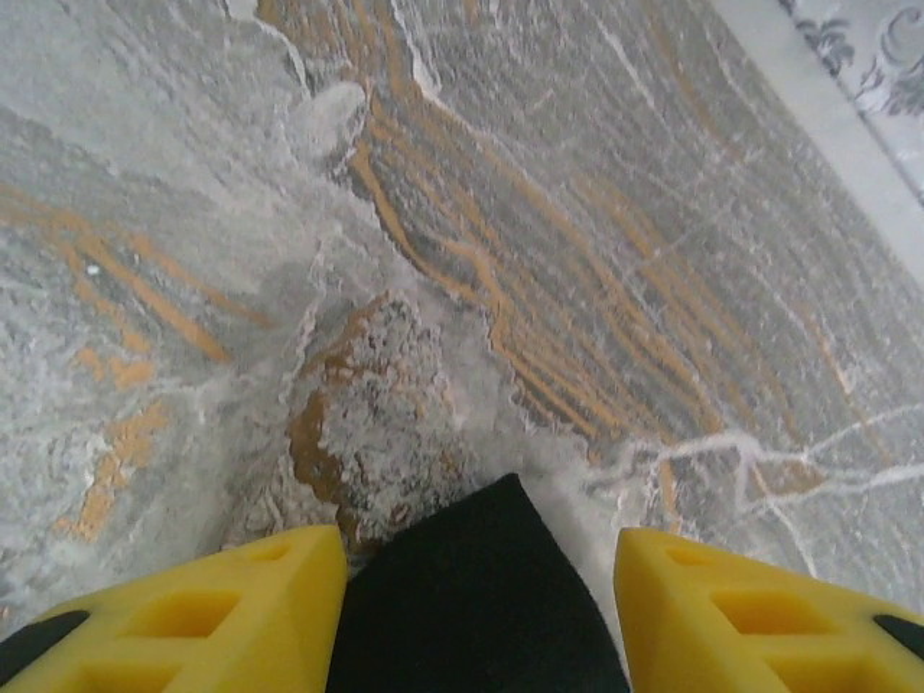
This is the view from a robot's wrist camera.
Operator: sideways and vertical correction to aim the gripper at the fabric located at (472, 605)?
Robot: Left: 0.0 in, down: 0.4 in
